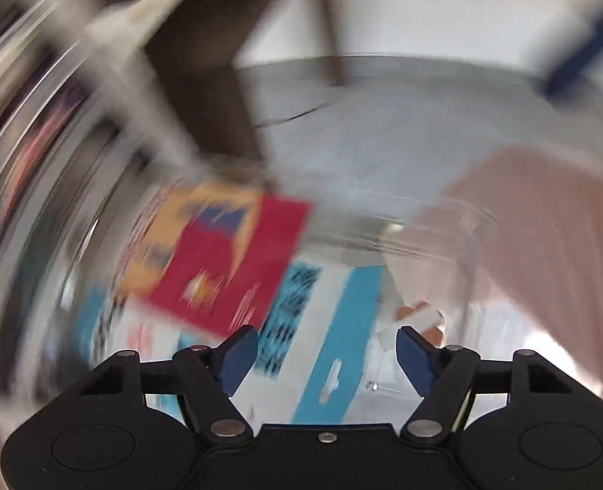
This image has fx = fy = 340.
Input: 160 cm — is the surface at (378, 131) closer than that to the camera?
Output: yes
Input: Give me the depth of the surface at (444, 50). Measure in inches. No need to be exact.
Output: 34
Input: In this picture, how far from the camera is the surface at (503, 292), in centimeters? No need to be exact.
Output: 31
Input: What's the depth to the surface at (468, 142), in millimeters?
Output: 857
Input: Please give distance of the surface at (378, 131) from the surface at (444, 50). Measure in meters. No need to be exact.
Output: 0.37
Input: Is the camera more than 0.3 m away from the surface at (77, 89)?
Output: no
